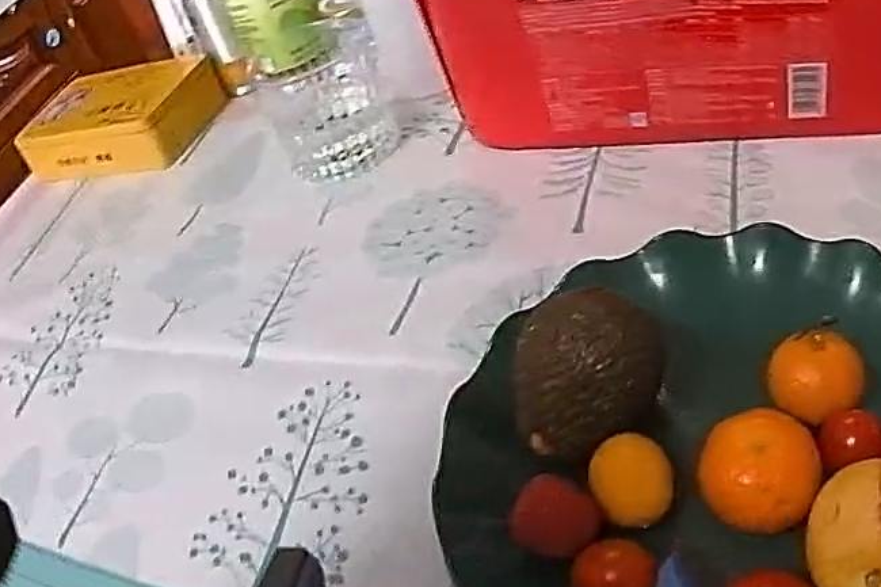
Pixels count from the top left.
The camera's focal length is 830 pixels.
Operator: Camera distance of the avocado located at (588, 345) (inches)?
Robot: 12.4 inches
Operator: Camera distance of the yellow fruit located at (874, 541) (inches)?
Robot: 9.4 inches
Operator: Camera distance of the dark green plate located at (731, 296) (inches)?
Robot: 14.6 inches
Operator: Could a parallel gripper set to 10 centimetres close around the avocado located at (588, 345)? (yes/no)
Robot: Yes
